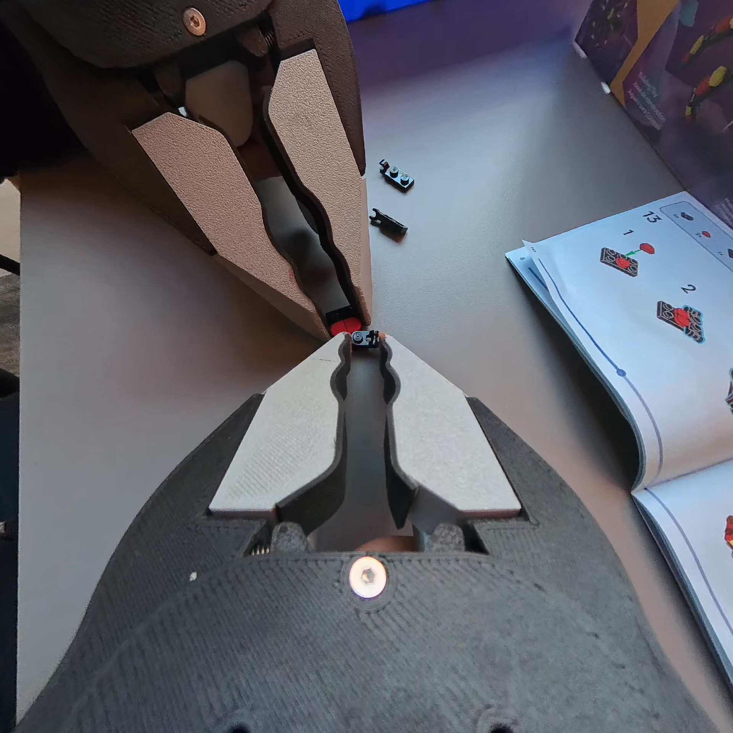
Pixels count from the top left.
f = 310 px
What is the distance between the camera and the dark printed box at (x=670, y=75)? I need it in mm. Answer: Estimated at 152 millimeters.
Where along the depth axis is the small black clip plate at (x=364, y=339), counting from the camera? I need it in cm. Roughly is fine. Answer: Around 15 centimeters.
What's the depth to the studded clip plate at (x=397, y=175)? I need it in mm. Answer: Close to 178 millimeters.
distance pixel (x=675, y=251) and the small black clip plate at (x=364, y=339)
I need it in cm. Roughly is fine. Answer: approx 15 centimeters
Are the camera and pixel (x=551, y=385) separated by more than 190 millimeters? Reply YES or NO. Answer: NO
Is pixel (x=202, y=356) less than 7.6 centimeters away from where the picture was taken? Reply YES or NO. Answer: NO
